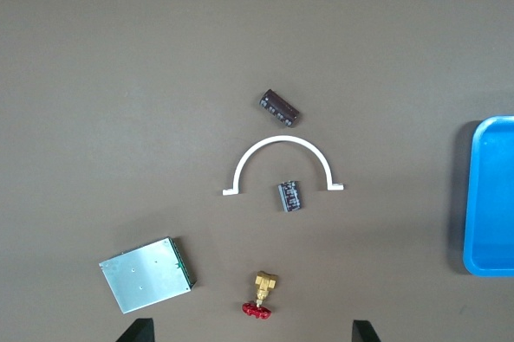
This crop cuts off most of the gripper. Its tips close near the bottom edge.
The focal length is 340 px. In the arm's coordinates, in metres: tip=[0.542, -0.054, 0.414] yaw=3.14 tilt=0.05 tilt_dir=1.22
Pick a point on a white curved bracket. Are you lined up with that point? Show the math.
White curved bracket: at (332, 186)
Spot straight below the gripper: (272, 215)
Error right in the picture ≈ 0.100 m
Error up in the picture ≈ 0.049 m
Picture right, in the arm's axes = (cos(yaw), sin(yaw)) = (cos(3.14), sin(3.14)) = (-1.000, 0.002)
Picture up, in the arm's axes = (-sin(yaw), cos(yaw)) = (-0.002, -1.000)
Move = error right · picture right + error up · picture up = 0.100 · (-1.000, 0.002) + 0.049 · (-0.002, -1.000) = (-0.100, -0.049) m
Target = tip + move = (0.542, -0.054) + (-0.100, -0.049) = (0.442, -0.103) m
Distance to move = √((-0.100)² + (-0.049)²) = 0.111 m
Lined up (within 0.02 m)? 0.111 ≥ 0.02, so no
